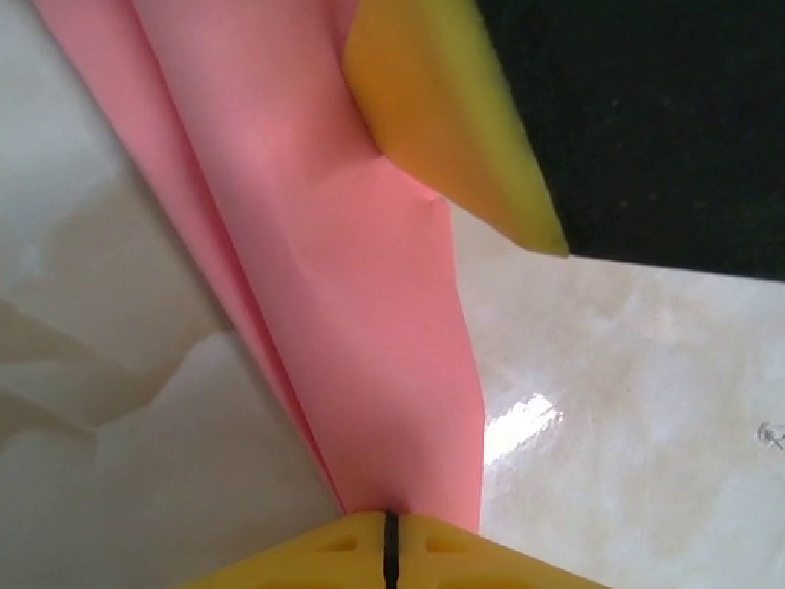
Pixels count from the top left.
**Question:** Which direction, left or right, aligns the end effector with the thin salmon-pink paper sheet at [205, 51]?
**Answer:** left

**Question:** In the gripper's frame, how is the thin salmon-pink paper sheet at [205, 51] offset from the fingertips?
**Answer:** left 0.024 m, up 0.070 m, forward 0.013 m

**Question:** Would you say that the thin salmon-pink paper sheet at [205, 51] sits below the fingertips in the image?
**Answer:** no

